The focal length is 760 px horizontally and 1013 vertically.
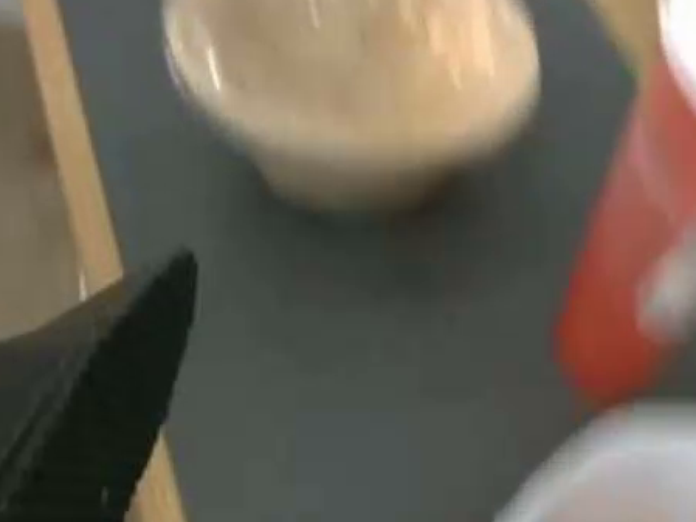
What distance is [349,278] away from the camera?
0.431 metres

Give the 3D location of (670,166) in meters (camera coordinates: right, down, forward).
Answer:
(0.136, -0.030, 0.304)

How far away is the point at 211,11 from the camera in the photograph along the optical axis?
42.7 centimetres

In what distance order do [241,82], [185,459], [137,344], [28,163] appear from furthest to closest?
[28,163] > [241,82] > [185,459] > [137,344]

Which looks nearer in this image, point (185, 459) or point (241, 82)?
point (185, 459)

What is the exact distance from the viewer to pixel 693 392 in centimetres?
43.4

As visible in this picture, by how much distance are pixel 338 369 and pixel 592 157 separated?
0.765 ft

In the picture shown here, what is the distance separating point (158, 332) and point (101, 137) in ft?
1.179

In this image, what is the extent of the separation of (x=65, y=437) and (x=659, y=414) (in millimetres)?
399

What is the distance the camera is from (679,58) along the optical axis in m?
0.287

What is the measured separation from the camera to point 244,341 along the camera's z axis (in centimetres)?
40.0

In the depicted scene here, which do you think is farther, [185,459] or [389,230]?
[389,230]

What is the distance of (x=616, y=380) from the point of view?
397mm

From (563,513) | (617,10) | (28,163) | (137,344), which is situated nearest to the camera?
(137,344)

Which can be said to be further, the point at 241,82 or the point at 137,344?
the point at 241,82

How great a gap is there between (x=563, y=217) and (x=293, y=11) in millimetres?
196

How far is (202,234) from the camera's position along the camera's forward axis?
428 millimetres

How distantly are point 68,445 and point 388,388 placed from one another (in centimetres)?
31.8

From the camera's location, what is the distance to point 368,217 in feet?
1.489

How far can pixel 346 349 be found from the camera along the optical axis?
408 millimetres

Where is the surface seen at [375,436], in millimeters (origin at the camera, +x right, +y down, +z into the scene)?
(15, 67, 386)

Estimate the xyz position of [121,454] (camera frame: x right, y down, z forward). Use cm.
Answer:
(-2.9, 1.9, 10.1)

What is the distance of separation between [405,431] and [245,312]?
0.317ft
